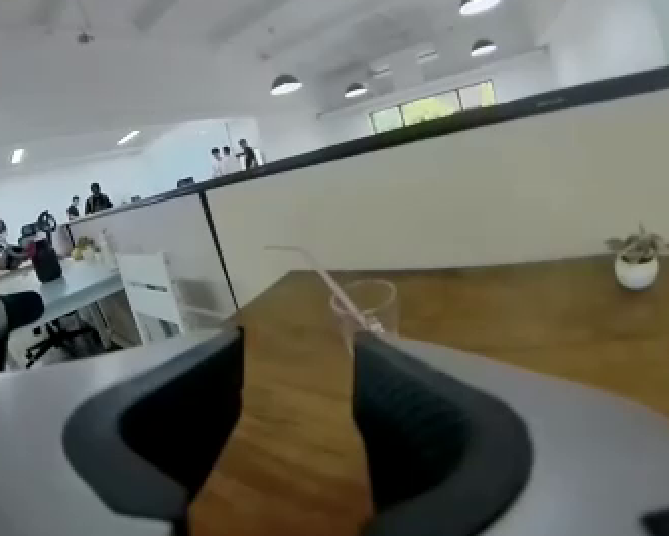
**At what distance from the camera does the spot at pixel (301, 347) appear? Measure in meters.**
0.494 meters

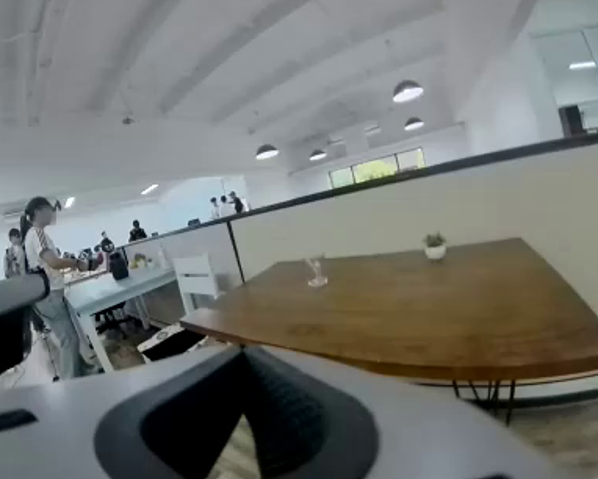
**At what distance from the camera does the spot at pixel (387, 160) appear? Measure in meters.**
5.848 meters

